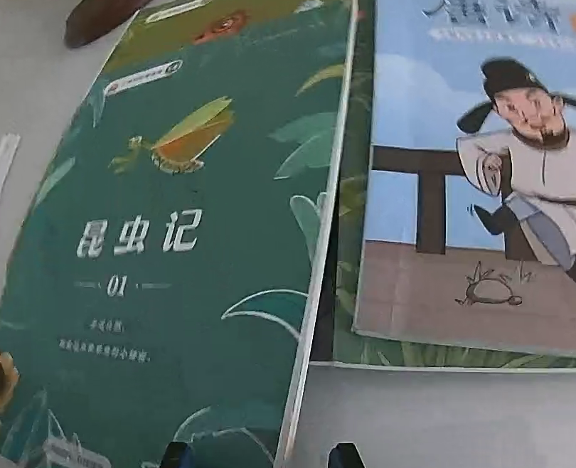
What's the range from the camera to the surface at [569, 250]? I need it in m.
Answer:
0.108 m.
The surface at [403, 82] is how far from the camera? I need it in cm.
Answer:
15.6 cm.
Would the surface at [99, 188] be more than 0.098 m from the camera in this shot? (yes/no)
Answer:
Yes.
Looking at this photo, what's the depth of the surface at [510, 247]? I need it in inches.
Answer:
4.5 in.
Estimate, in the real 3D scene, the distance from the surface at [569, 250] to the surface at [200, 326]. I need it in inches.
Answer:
4.6 in.
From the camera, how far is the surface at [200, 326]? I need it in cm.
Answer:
13.6 cm.
